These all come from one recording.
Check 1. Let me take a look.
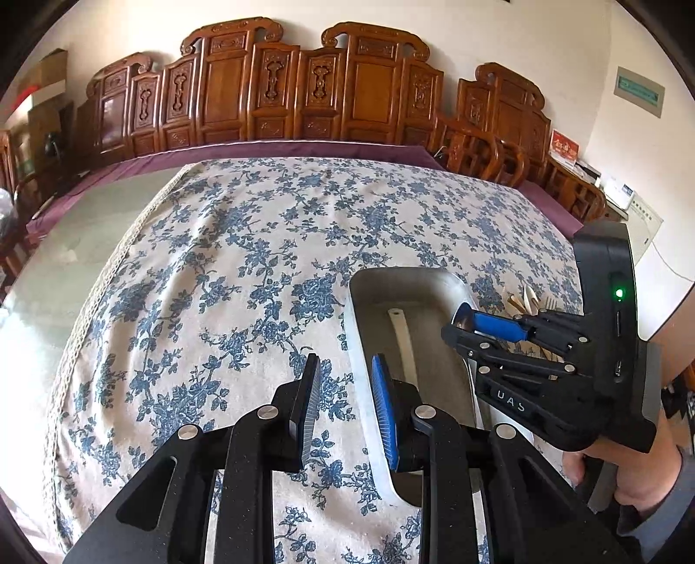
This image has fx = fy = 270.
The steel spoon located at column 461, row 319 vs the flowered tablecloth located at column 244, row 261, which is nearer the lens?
the steel spoon

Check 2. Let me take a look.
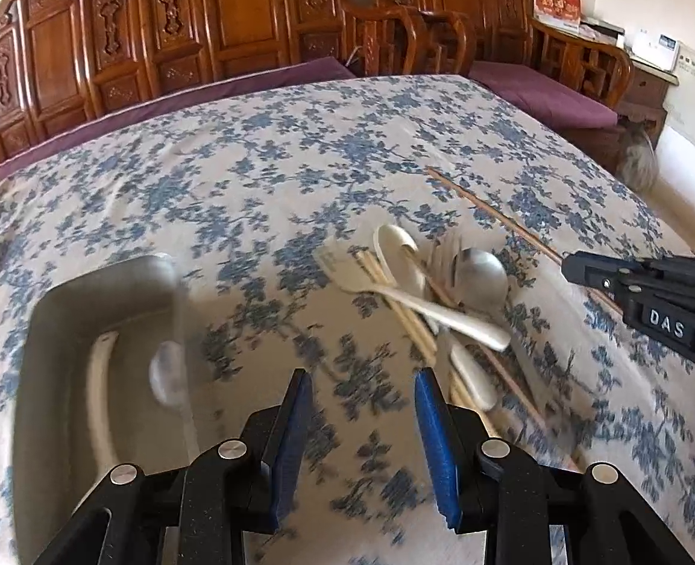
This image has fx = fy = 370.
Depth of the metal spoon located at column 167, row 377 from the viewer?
approximately 201 mm

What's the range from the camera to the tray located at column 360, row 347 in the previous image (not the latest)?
approximately 197 mm

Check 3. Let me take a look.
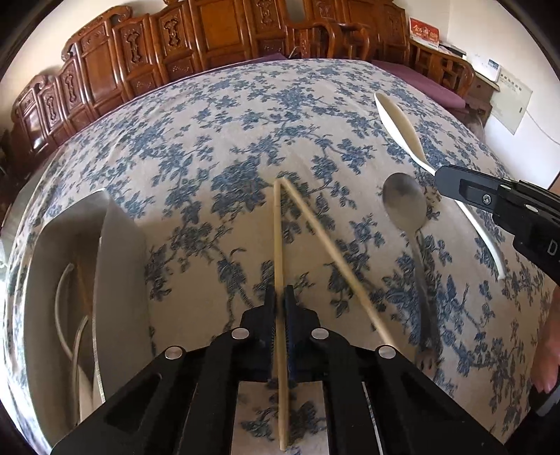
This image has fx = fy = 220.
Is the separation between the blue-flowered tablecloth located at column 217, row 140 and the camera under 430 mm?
yes

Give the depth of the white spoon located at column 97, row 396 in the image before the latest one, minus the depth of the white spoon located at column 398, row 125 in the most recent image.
66 mm

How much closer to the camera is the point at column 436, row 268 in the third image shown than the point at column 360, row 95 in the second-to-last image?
425 mm

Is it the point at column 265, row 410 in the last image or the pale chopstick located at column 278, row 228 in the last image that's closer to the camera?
the point at column 265, row 410 in the last image

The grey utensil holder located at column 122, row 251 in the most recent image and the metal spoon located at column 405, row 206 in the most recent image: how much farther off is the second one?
approximately 31 mm

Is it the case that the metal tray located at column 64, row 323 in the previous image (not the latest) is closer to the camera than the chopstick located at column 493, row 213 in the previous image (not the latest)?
yes

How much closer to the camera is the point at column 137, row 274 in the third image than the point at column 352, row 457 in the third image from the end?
56 mm

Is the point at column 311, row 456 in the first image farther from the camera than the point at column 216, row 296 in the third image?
yes

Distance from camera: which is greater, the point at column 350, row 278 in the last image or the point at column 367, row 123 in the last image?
the point at column 367, row 123 in the last image

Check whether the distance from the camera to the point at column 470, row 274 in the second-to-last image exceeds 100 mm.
yes

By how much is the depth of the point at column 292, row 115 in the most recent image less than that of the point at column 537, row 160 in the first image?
943 mm

